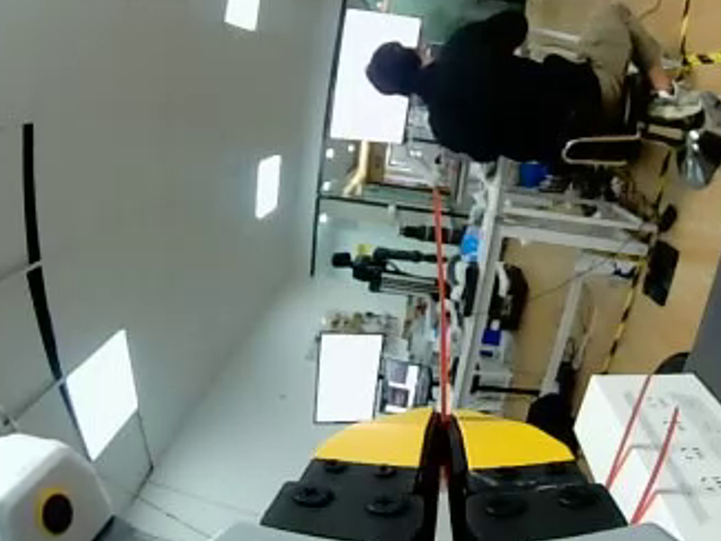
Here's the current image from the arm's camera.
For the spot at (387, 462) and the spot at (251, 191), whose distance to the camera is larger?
the spot at (251, 191)
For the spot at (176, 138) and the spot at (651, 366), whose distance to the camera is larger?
the spot at (176, 138)
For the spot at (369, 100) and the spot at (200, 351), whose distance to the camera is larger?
the spot at (200, 351)
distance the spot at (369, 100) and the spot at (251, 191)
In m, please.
It's about 2.50 m.
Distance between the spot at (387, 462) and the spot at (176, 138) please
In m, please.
Roughly 3.12 m.
